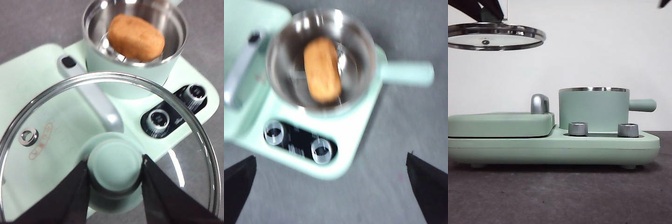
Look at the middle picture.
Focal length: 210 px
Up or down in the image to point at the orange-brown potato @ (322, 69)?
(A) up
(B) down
(A)
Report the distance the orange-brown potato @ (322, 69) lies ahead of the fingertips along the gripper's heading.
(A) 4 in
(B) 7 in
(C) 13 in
(B)
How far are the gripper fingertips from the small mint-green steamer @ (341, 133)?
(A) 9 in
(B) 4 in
(A)
